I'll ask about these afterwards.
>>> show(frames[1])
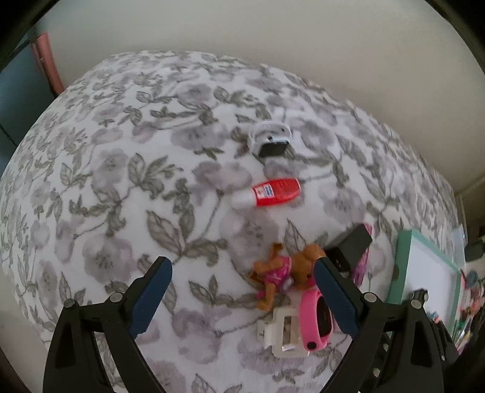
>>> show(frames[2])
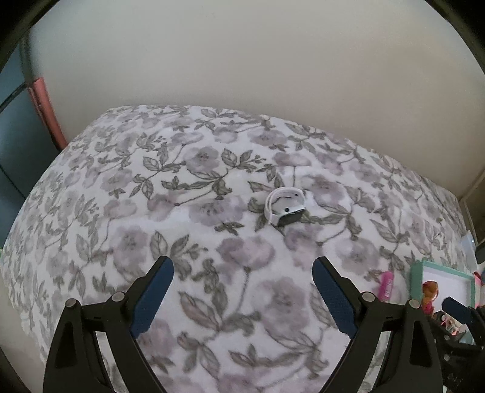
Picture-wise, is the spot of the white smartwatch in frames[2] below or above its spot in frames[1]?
below
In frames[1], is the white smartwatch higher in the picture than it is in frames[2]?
yes
